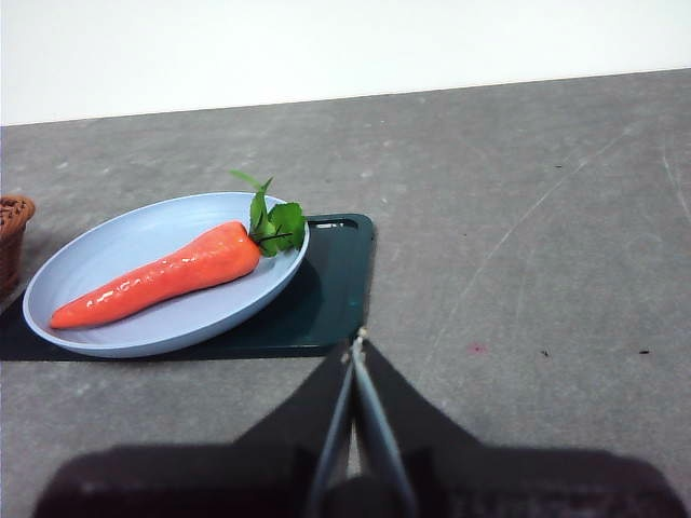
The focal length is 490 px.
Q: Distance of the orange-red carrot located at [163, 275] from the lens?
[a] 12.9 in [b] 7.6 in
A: a
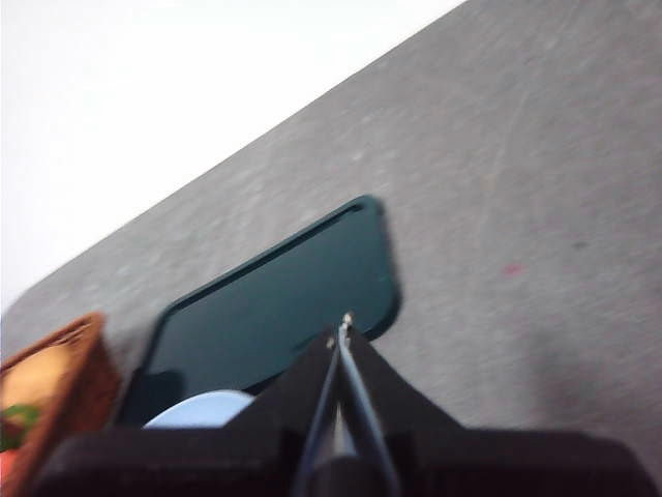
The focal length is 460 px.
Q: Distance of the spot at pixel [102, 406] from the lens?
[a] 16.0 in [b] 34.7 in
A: a
